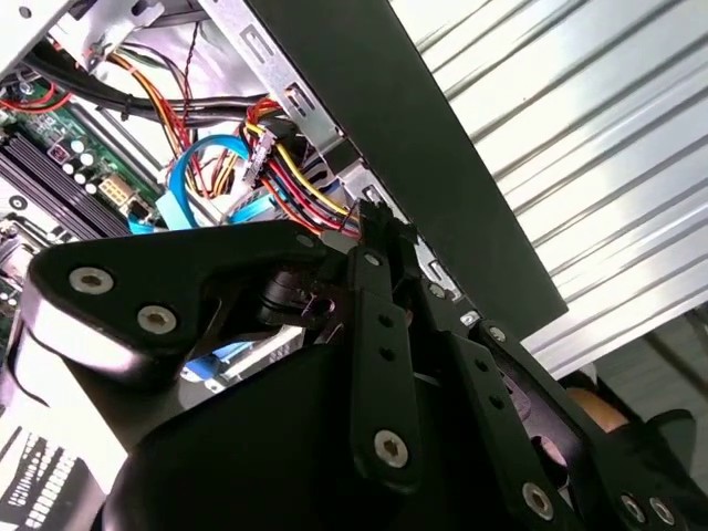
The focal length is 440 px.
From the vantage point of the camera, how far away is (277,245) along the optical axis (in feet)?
0.344

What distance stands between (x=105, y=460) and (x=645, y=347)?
1.569 meters

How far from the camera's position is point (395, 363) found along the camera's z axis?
0.081 m

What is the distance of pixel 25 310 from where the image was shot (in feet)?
0.216

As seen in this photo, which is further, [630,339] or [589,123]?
[630,339]

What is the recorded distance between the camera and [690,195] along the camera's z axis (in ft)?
1.262

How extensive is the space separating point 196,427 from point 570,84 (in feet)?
1.191

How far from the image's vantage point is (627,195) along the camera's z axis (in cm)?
38.0

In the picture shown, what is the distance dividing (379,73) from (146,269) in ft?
0.356

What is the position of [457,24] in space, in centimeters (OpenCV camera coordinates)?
(7.3, -16.5, 30.1)

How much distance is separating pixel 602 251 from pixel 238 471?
0.429 meters

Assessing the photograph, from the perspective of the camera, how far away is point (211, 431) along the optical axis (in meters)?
0.061

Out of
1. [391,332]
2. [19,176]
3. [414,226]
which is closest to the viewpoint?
[391,332]

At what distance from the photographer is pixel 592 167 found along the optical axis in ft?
1.198

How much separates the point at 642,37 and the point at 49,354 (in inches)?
15.78

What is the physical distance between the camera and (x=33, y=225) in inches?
12.81

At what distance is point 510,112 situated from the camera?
335 mm

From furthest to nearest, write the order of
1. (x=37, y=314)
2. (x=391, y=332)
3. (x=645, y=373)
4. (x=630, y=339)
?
(x=645, y=373) → (x=630, y=339) → (x=391, y=332) → (x=37, y=314)

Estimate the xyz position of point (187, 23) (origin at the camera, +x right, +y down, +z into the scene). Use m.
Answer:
(-0.106, -0.154, 0.279)

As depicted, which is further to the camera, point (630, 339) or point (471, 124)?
point (630, 339)

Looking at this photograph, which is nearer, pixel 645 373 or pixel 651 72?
pixel 651 72

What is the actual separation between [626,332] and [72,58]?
527mm

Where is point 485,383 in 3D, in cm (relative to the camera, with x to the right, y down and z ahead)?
(2.7, 2.4, 8.8)
